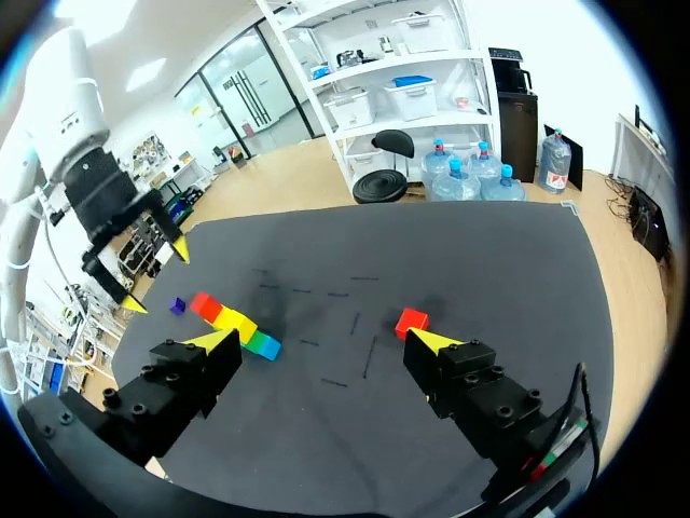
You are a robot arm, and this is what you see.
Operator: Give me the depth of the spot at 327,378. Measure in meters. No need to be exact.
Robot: About 0.26 meters from the camera.
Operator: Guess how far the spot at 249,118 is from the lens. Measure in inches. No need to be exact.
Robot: 126 inches.
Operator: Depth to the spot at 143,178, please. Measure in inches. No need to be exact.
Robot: Roughly 113 inches.
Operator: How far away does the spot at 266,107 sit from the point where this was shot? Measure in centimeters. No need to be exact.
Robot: Approximately 299 centimeters.
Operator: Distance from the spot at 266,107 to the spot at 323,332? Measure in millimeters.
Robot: Approximately 3727 millimeters.
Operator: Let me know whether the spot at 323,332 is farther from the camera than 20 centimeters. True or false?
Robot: true
